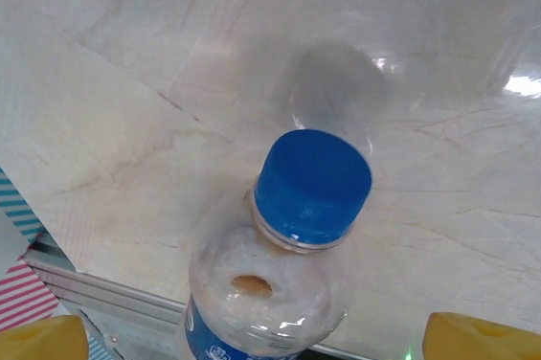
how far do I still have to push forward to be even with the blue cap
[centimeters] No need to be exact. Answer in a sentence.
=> The axial distance from the jaws to the blue cap is 2 cm.
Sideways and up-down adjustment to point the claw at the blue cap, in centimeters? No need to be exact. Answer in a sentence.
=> In the wrist camera view, aligning the jaws with the blue cap takes a move of 1 cm to the right and 3 cm up.
